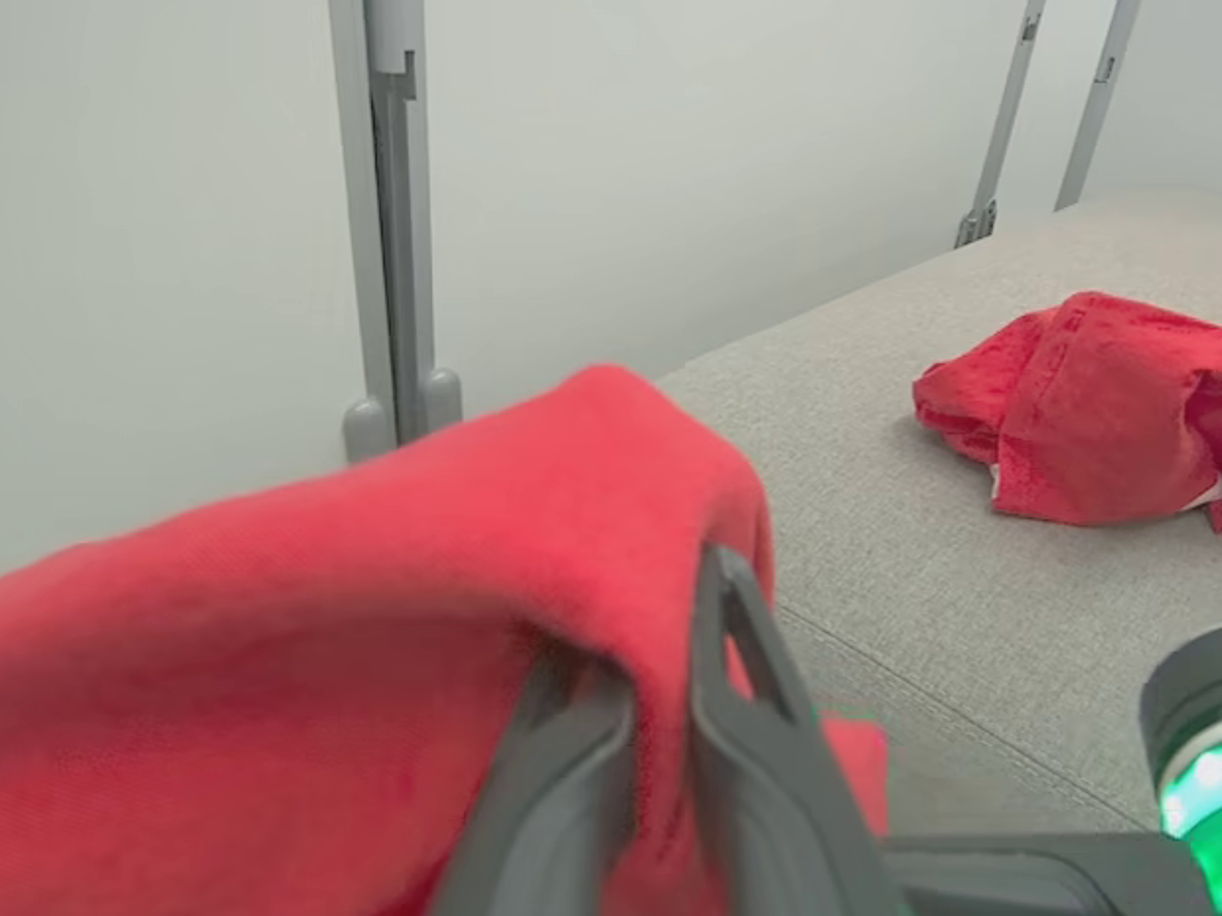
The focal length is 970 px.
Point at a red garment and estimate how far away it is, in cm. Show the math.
Location: (1120, 405)
Edge pixels: (1143, 518), (1172, 312)
Apparent size = √((1172 − 1143)² + (518 − 312)²) = 208 px
Real size ≈ 10.1 cm
Distance from the camera = focal length × real size ÷ apparent size = 970 × 10.1 ÷ 208 = 47.1 cm
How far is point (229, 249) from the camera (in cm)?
65.0
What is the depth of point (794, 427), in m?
0.565
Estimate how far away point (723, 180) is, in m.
1.028
